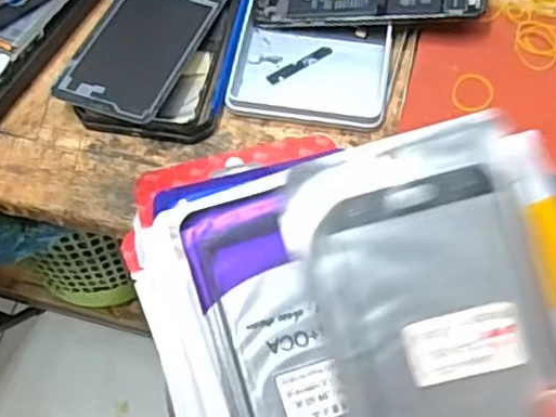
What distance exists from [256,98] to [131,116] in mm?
83

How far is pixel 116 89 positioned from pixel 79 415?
78.6cm

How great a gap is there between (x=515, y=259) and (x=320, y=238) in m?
0.078

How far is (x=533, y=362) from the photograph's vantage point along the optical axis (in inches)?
11.16

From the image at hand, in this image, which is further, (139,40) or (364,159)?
(139,40)

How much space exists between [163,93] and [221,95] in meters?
0.038

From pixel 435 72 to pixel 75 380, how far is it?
845 millimetres

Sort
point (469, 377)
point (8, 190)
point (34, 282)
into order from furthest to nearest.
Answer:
point (34, 282), point (8, 190), point (469, 377)

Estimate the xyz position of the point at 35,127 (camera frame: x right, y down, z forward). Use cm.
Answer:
(-15.8, -5.3, 43.6)

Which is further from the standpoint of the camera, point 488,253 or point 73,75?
point 73,75

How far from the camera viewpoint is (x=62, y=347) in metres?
1.093

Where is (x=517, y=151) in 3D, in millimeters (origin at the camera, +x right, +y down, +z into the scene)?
(95, -23, 279)

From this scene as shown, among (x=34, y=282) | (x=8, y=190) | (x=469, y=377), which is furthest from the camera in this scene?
(x=34, y=282)

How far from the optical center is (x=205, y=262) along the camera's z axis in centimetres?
29.0

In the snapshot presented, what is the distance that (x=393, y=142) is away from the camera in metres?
0.285

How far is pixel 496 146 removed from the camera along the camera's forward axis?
280mm

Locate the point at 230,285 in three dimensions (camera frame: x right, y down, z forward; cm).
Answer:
(-2.1, 3.2, 29.1)

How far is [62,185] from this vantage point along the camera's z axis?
1.365ft

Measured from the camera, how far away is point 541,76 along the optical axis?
44.8 centimetres

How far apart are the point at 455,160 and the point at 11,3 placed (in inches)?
12.41

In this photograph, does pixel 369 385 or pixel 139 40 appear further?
pixel 139 40

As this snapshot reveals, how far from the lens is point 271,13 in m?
0.475

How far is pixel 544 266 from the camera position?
10.94 inches
